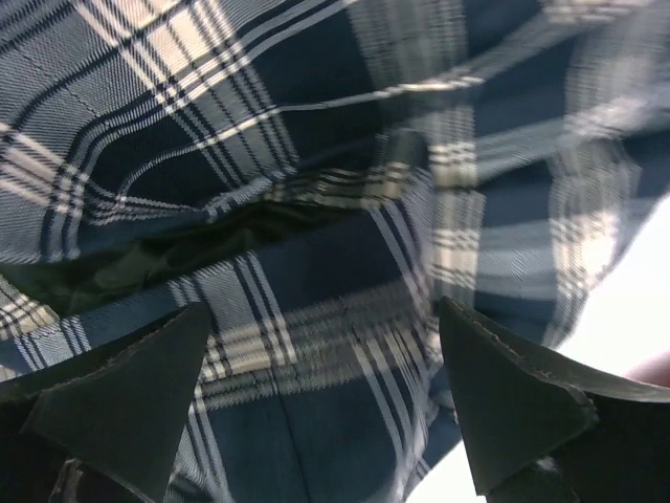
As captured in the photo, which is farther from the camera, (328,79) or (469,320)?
(328,79)

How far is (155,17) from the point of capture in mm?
138

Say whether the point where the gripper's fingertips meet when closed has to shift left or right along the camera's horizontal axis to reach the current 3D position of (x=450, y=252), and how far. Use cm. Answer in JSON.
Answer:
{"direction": "right", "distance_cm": 6.2}

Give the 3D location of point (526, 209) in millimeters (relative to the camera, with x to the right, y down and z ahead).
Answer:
(92, -23, 207)

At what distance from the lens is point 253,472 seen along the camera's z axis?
144 millimetres

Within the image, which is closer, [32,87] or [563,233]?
[32,87]

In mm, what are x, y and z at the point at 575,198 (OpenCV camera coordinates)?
(115, -28, 205)

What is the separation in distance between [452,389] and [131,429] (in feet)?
0.299

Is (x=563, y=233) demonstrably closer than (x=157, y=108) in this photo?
No

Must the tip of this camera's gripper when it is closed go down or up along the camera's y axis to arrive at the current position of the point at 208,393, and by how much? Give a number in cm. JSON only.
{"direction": "down", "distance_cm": 3.1}

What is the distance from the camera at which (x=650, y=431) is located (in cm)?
4.8

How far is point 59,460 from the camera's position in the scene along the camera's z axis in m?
0.068

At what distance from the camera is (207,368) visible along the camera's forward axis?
0.484ft

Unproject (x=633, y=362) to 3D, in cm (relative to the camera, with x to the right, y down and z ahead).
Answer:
(20.2, 7.5, 28.6)

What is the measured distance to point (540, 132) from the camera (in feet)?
0.632

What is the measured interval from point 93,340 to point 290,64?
0.430 feet

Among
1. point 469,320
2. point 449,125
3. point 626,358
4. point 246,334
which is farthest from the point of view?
point 626,358

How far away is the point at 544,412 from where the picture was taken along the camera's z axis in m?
0.072

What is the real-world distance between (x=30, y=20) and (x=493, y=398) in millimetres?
170

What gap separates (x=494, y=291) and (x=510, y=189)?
0.184 ft

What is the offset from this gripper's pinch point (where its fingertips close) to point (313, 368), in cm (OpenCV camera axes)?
(-0.6, 2.2, 0.2)

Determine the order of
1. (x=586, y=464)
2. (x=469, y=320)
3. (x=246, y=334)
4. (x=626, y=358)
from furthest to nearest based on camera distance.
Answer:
1. (x=626, y=358)
2. (x=246, y=334)
3. (x=469, y=320)
4. (x=586, y=464)

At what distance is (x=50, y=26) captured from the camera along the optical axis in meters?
0.127

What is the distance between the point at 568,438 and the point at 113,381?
85 millimetres

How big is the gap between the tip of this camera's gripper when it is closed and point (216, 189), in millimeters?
87

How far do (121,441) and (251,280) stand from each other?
0.218ft

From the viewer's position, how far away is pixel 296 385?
0.486 feet
